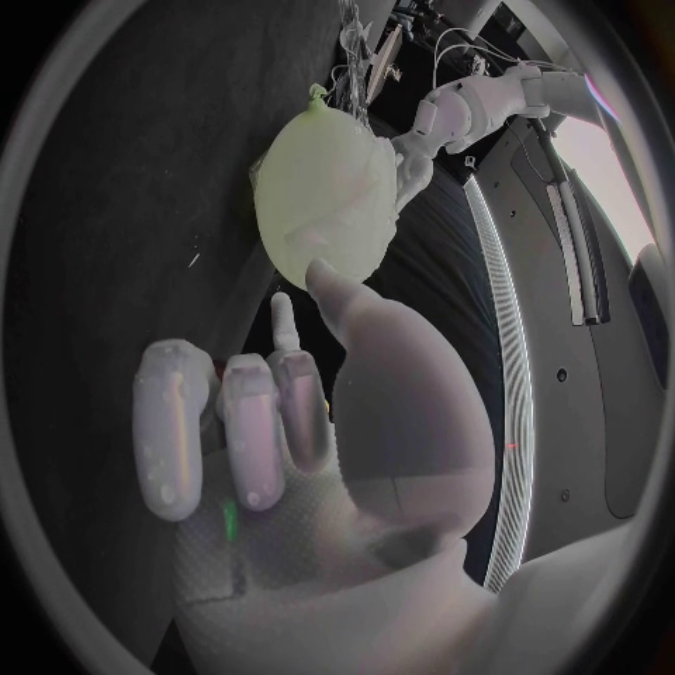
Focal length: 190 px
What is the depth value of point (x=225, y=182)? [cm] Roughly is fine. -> The depth is 13 centimeters.
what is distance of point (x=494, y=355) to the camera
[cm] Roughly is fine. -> Roughly 112 centimeters.
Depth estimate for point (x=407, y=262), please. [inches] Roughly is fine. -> I'd say 42 inches.
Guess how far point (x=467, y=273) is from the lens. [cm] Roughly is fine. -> Approximately 126 centimeters.
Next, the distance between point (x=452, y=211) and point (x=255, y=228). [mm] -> roughly 2000 millimeters
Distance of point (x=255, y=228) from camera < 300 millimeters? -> yes
